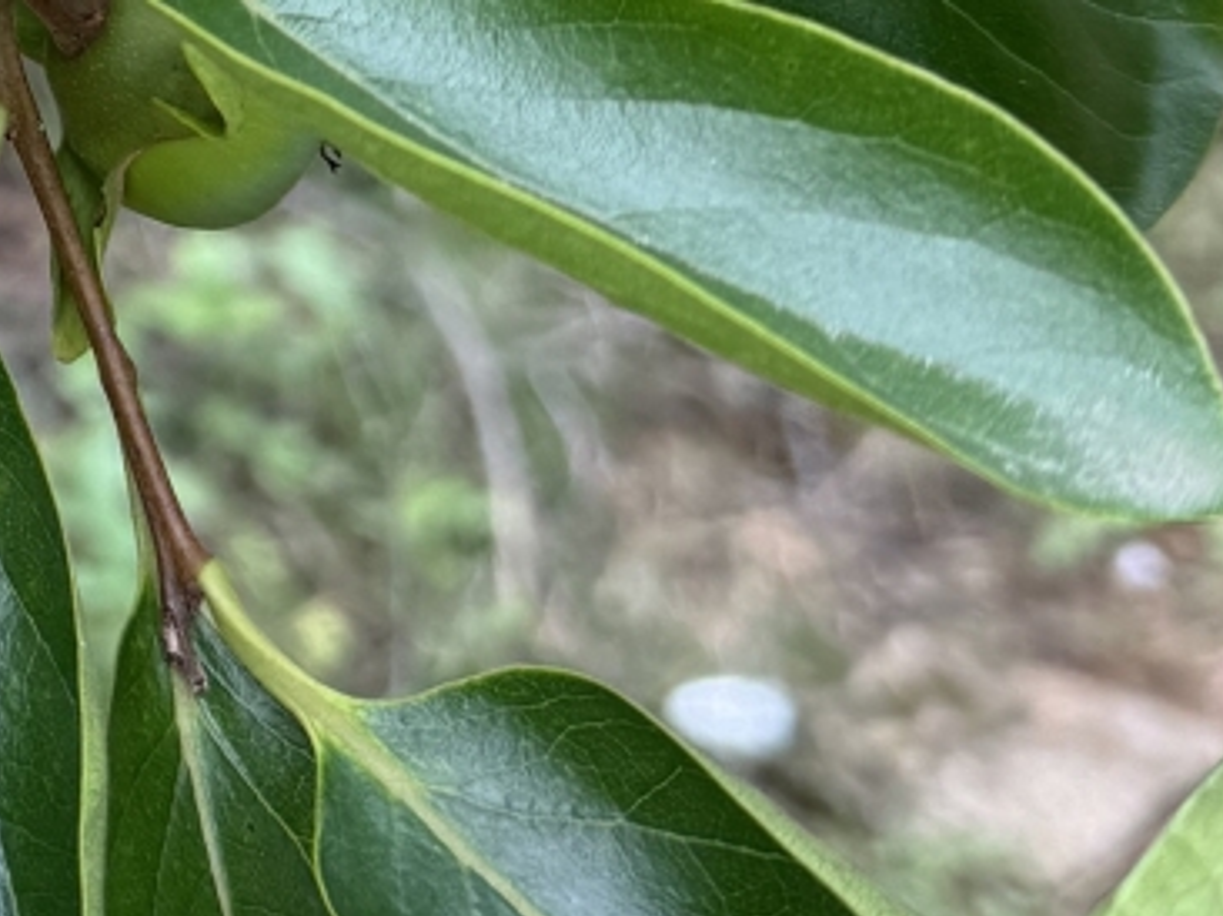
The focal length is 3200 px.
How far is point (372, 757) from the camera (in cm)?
37.2
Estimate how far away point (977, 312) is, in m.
0.306
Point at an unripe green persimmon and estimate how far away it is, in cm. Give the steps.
Location: (218, 175)
Edge pixels: (121, 202), (322, 145)
Apparent span = sqrt((322 - 121)^2 + (202 - 145)^2) = 209 px
Real span ≈ 2.5 cm
Depth = focal length * real span / apparent span = 3200 * 2.5 / 209 = 38.3 cm
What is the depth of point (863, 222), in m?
0.313
